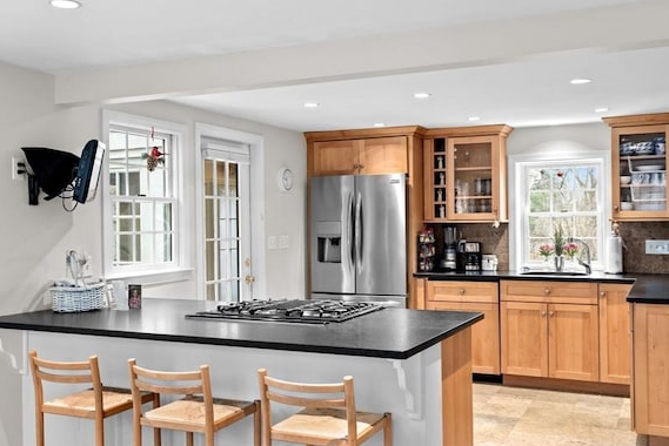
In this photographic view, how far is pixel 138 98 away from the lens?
3.80 metres

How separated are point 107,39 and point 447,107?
2.74 metres

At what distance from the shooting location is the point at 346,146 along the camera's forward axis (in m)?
6.49

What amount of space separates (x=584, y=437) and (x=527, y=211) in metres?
2.53

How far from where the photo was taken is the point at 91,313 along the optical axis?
379 cm

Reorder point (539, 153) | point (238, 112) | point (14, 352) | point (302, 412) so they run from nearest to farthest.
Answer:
1. point (302, 412)
2. point (14, 352)
3. point (238, 112)
4. point (539, 153)

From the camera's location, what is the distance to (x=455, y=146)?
645 cm

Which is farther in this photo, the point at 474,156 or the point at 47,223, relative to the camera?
the point at 474,156

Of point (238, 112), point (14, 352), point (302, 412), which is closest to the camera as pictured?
point (302, 412)

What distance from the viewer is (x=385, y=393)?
2.95 metres

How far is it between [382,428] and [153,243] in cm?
249

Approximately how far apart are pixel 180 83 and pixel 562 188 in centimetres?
401

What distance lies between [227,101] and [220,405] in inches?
96.3

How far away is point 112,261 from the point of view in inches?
171

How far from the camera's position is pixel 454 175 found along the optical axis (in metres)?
6.45

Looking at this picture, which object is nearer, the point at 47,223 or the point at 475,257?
the point at 47,223

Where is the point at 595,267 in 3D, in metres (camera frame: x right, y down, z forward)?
(2.29, 0.39, 6.27)

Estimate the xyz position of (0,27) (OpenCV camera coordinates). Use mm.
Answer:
(-1431, -839, 3025)

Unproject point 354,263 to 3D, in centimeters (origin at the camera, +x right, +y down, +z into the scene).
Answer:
(18, 36, 631)

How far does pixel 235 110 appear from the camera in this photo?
5252mm

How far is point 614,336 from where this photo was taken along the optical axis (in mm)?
5567

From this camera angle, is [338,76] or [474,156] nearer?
[338,76]

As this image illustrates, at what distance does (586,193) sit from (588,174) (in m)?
0.17
